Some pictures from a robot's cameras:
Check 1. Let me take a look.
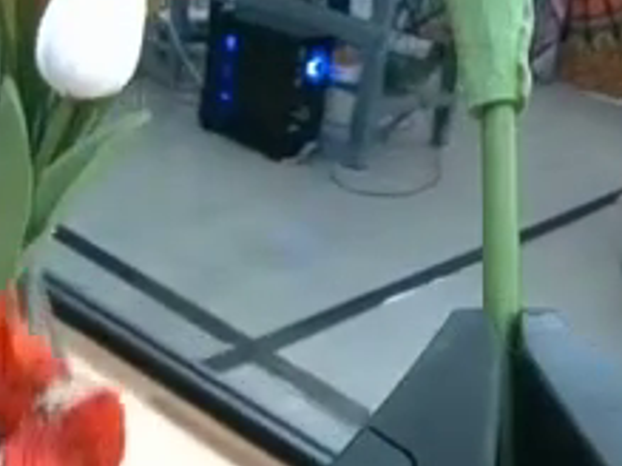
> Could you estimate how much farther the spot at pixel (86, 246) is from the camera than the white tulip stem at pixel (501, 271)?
8.7ft.
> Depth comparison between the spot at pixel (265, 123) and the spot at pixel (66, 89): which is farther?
The spot at pixel (265, 123).
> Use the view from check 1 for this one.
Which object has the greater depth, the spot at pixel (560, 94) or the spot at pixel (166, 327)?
The spot at pixel (560, 94).
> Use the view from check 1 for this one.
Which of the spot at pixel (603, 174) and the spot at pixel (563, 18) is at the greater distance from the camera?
The spot at pixel (563, 18).
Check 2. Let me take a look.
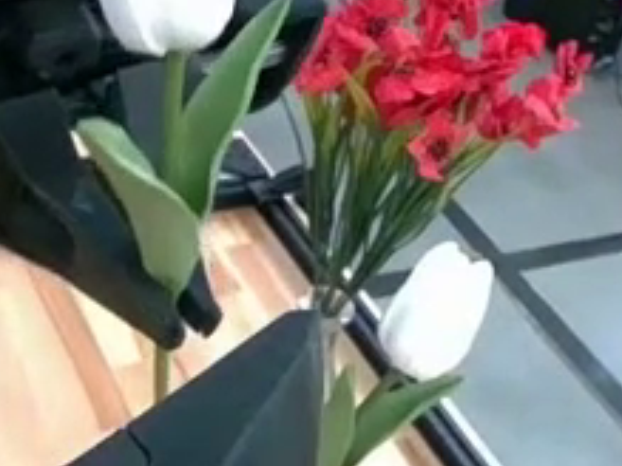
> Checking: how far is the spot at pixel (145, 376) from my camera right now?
2.2ft.
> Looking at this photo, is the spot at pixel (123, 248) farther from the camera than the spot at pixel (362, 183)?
No.
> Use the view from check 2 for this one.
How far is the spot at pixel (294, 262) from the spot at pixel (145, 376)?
0.6ft.
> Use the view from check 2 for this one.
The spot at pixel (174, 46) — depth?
0.7ft.
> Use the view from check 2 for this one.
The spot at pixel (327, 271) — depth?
1.7ft.
